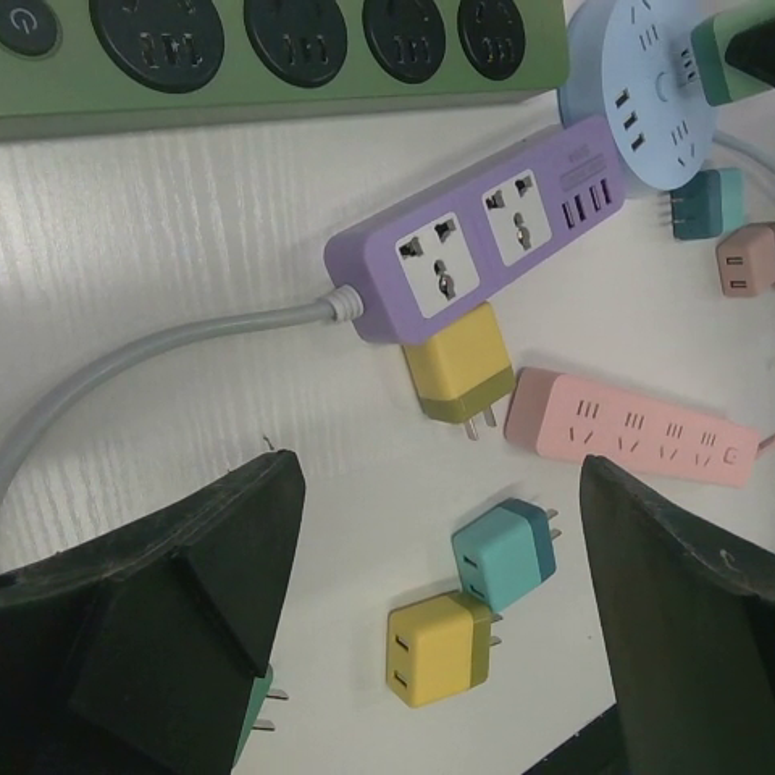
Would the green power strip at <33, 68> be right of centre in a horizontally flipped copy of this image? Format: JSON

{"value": "yes"}

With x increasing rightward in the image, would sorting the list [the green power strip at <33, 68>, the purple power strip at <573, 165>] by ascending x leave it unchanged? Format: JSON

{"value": "yes"}

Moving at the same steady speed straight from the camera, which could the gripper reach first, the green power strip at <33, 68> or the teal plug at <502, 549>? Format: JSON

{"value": "the green power strip"}

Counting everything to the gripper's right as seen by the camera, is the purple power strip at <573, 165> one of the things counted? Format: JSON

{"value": "yes"}

